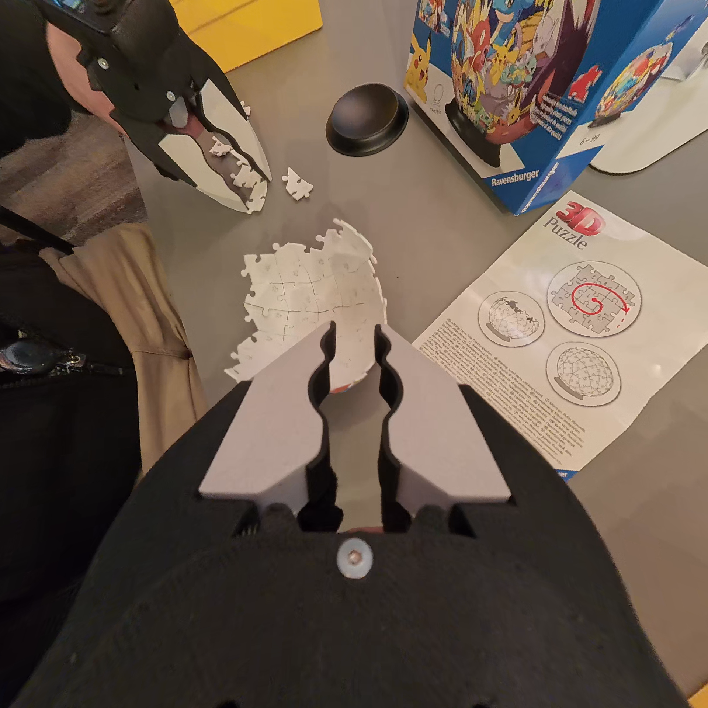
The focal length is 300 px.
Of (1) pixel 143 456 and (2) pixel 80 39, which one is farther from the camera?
(1) pixel 143 456

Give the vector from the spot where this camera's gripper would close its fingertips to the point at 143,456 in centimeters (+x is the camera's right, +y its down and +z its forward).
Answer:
(-20.7, 11.5, 13.9)

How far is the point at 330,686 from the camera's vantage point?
0.038 m

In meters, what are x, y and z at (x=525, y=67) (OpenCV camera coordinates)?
(0.115, -0.191, 0.198)

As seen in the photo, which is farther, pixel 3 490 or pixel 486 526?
pixel 3 490

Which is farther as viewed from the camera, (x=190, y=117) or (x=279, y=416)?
(x=190, y=117)

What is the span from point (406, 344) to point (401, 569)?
7.8 centimetres

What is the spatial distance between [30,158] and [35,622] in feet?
8.342

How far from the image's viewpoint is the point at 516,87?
20.8cm

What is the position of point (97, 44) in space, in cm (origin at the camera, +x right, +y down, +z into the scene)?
(-15.5, -18.7, 17.9)

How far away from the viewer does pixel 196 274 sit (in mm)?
329

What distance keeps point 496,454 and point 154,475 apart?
0.260ft

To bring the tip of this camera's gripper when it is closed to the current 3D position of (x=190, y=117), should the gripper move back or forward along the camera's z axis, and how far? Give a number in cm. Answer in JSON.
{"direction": "forward", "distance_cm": 13.0}

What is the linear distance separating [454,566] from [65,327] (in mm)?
371

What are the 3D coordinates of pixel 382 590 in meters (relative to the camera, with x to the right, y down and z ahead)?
(0.004, 0.036, 0.046)

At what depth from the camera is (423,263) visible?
0.274 m

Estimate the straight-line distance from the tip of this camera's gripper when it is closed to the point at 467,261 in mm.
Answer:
166

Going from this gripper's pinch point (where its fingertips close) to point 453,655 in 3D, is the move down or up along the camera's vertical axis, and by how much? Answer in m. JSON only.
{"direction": "down", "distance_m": 0.055}

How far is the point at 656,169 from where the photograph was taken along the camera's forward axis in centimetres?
24.8

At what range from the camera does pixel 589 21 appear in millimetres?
161

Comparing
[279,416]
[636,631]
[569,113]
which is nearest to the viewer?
[636,631]

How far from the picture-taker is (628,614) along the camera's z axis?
47mm

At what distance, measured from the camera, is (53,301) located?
0.292 meters

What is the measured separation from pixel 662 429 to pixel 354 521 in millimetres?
230

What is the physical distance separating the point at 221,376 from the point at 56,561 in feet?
0.558

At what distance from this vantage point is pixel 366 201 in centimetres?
30.3

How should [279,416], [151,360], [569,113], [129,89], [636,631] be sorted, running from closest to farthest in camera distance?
[636,631] → [279,416] → [569,113] → [129,89] → [151,360]
